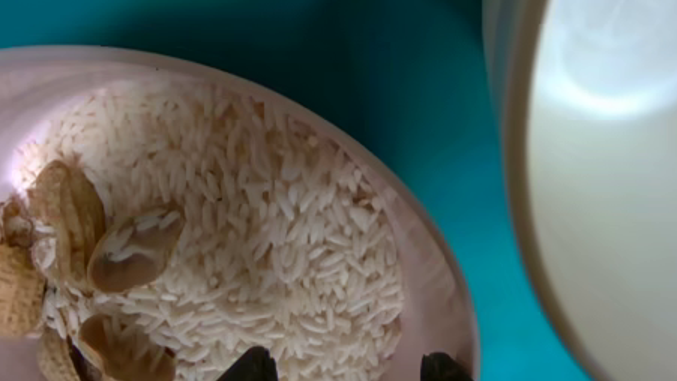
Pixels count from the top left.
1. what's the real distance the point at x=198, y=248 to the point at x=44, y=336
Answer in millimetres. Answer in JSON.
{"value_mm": 50}
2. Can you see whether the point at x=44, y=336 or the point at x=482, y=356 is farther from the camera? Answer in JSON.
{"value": "point at x=482, y=356"}
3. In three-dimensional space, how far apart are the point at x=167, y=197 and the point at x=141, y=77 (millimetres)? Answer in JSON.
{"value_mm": 25}
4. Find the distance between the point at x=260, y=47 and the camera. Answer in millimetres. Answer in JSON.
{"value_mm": 108}
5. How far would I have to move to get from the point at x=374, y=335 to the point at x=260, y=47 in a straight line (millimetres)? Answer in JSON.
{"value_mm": 70}
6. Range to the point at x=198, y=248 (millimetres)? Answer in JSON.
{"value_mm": 106}
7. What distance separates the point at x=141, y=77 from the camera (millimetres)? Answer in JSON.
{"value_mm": 99}
